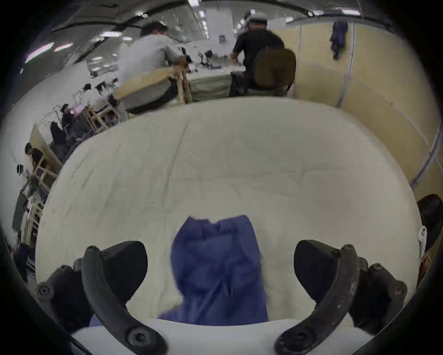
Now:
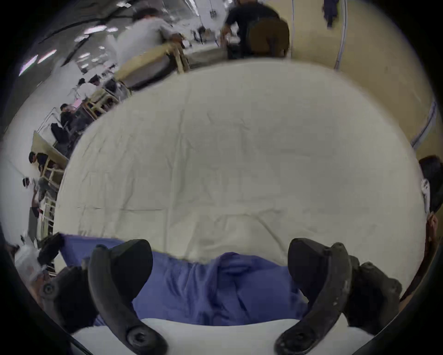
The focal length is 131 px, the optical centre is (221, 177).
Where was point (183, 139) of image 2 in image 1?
[169, 217]
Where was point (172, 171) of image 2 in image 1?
[156, 258]
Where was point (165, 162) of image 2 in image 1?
[148, 243]
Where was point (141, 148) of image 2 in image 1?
[123, 210]
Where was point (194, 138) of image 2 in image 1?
[181, 219]
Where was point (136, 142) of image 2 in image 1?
[119, 197]
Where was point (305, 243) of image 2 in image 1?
on the gripper
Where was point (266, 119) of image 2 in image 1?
[270, 200]
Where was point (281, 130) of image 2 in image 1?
[286, 218]
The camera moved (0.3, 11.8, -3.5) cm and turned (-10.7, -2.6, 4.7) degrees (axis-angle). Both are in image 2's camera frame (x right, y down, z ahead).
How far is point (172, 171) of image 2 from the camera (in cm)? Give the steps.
Same point in image 1: (156, 258)
Lens distortion: too large to triangulate
Depth ≈ 23.2 cm
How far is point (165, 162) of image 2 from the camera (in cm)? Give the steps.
Same point in image 1: (148, 243)
Lens distortion: too large to triangulate
Depth ≈ 24.6 cm
